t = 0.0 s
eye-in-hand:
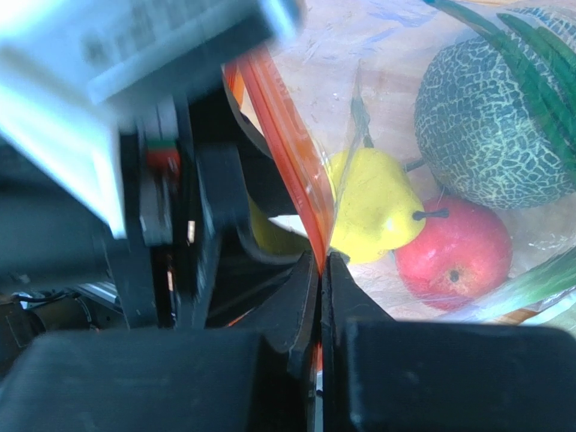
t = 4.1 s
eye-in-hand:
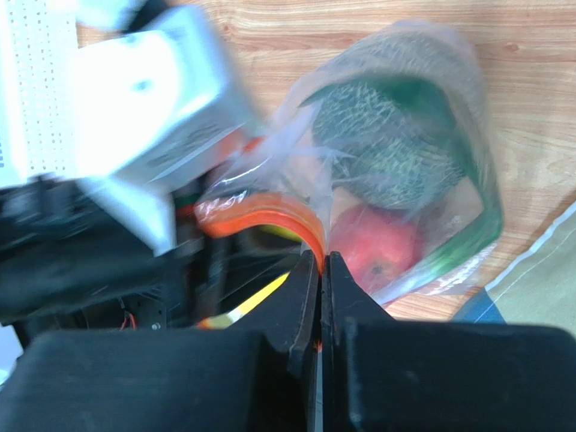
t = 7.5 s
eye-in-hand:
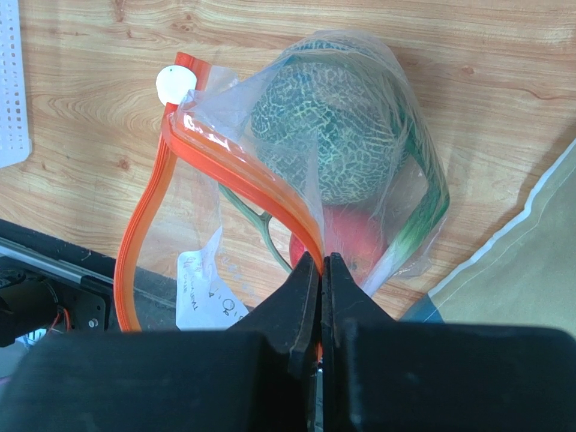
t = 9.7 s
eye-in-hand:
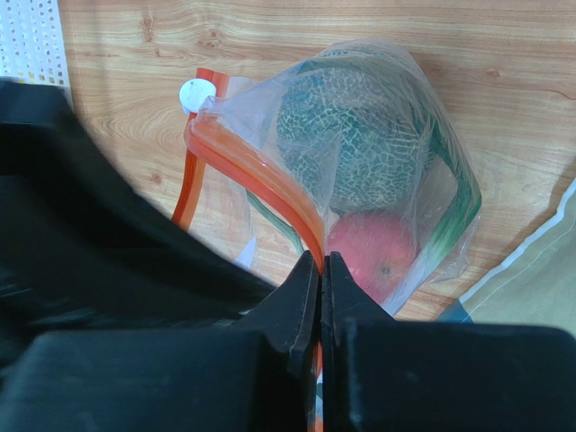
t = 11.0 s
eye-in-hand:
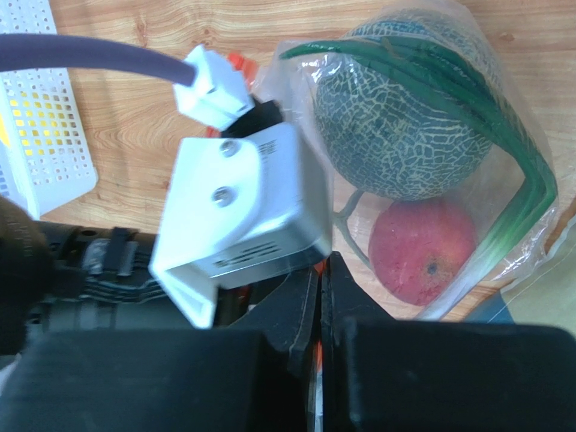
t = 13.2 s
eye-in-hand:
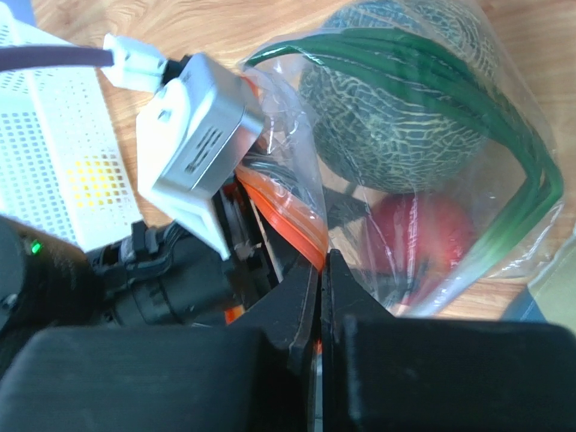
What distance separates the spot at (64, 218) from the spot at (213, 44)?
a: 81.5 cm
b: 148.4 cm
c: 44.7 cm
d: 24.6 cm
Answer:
c
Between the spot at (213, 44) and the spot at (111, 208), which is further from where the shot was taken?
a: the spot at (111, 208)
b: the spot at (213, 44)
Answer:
a
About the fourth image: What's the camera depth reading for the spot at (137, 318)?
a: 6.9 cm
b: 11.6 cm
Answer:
b
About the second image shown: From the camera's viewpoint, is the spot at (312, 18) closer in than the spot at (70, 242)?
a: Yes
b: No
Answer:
b
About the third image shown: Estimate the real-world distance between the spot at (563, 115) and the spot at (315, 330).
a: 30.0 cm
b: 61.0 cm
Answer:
a
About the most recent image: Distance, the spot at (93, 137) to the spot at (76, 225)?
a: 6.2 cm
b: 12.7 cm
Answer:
b
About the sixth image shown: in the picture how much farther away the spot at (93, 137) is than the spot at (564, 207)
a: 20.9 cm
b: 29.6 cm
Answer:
b
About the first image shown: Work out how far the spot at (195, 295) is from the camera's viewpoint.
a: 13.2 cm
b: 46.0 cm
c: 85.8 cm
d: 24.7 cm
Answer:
a
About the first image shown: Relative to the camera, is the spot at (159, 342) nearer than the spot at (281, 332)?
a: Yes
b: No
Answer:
a
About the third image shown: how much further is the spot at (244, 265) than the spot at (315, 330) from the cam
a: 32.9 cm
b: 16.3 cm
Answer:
a
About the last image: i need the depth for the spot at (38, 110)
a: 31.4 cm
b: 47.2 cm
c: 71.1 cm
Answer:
b
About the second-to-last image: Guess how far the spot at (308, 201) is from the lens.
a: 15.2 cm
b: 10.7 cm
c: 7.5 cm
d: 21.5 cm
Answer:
b
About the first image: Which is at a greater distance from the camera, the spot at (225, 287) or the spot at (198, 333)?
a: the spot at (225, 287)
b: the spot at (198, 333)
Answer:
a
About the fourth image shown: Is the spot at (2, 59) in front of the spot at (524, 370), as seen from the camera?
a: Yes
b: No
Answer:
b
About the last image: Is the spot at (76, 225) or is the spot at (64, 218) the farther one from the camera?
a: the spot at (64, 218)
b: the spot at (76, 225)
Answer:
a
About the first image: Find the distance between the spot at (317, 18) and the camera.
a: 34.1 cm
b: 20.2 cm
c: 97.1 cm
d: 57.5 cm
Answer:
a
